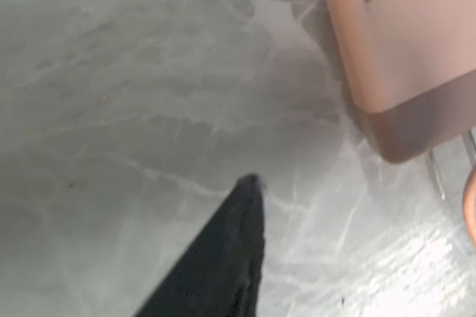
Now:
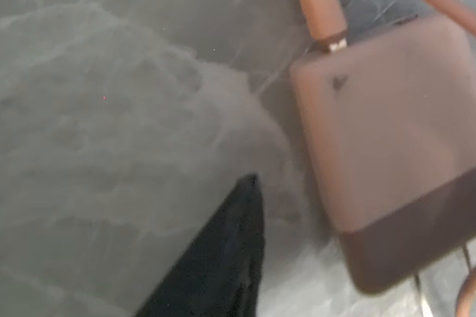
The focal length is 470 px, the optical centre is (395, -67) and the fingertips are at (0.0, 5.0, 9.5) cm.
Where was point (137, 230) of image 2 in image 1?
[211, 126]
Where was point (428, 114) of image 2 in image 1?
[440, 23]
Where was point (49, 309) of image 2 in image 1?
[147, 185]
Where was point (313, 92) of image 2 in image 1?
[348, 4]
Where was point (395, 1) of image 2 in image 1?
out of view
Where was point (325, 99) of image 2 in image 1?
[358, 9]
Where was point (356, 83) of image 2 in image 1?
out of view
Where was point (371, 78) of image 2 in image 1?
out of view
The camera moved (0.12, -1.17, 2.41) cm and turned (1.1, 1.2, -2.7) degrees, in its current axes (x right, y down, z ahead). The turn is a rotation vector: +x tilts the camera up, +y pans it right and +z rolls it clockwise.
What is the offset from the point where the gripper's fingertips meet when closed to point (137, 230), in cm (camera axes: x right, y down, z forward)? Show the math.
Same point in image 1: (211, 126)
Lens distortion: small
Corrected for the turn = (211, 126) rotated by (-1.1, -1.2, 2.7) degrees = (189, 129)
Shift in y = 129 − 230 = -101 px
Pixels from centre = 129 − (-67) = 196 px
Depth = (focal length × move down − pixels from centre × move ahead) / shift = (470 × (-1.17) − 196 × 2.41) / (-101) = (-549.9 − 472.36) / (-101) = -1022.26 / (-101) = 10.1 cm
Right of the camera ≈ -5.5 cm
Down from the camera ≈ 6.0 cm
Offset = (right, down, depth) − fingertips = (-5.5, 6.0, 10.1) − (0.0, 5.0, 9.5) = (-5.5, 1.0, 0.6) cm
Would closing now pinch that exact spot? no
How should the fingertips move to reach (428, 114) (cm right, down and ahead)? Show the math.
Same point in image 1: (440, 23)
Lens distortion: small
Corrected for the turn = (440, 23) rotated by (-1.1, -1.2, 2.7) degrees = (426, 34)
Shift in y = 34 − 114 = -80 px
Pixels from centre = 34 − (-67) = 101 px
Depth = (focal length × move down − pixels from centre × move ahead) / shift = (470 × (-1.17) − 101 × 2.41) / (-80) = (-549.9 − 243.41) / (-80) = -793.31 / (-80) = 9.9 cm
Right of the camera ≈ 0.7 cm
Down from the camera ≈ 3.6 cm
Offset = (right, down, depth) − fingertips = (0.7, 3.6, 9.9) − (0.0, 5.0, 9.5) = (0.7, -1.4, 0.4) cm
Would closing now pinch that exact spot? maybe
